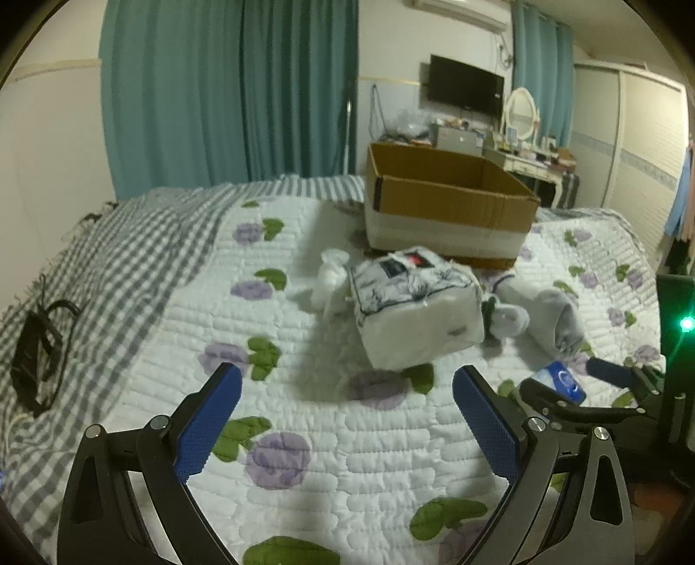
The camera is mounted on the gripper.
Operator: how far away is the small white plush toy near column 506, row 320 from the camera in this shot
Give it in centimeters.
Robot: 21.5 centimeters
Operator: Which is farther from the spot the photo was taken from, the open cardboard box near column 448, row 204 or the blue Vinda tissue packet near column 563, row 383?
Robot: the open cardboard box
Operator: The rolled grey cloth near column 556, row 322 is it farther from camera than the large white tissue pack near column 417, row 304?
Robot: yes
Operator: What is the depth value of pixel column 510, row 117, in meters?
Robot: 1.664 meters
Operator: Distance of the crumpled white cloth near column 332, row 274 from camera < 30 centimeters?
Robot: yes
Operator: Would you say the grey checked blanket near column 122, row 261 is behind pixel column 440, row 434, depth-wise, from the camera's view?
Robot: yes
